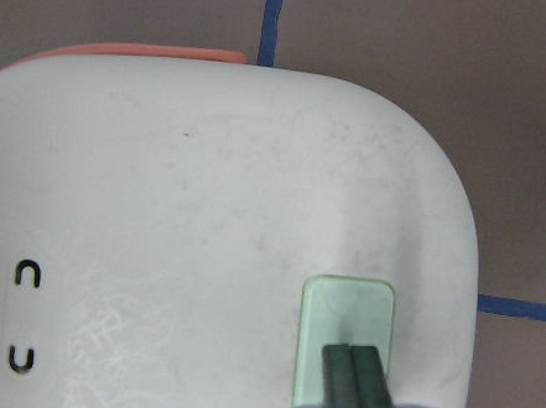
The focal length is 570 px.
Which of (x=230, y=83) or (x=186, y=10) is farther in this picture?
(x=186, y=10)

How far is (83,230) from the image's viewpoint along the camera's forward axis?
0.171 meters

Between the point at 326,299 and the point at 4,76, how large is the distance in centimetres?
11.9

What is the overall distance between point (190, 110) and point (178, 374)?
0.076 metres

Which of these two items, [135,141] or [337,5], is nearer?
[135,141]

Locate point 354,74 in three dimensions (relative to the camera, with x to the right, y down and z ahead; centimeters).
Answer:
(4.9, -7.8, 33.8)

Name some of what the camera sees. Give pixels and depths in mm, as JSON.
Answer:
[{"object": "pale green rectangular button", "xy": [348, 309], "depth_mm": 161}]

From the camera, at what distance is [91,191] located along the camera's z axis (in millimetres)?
170

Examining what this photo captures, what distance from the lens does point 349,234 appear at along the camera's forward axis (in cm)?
16.0

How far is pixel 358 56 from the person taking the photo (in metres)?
0.337

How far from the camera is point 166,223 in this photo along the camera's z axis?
0.548ft

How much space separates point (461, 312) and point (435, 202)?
0.033 meters

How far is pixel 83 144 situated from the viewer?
0.170 meters

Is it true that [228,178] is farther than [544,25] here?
No

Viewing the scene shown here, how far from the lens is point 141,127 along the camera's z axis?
168mm

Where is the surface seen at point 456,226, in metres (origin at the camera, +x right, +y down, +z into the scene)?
(0.053, 0.007, 0.163)

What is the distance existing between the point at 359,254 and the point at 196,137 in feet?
0.188

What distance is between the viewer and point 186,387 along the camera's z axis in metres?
0.169
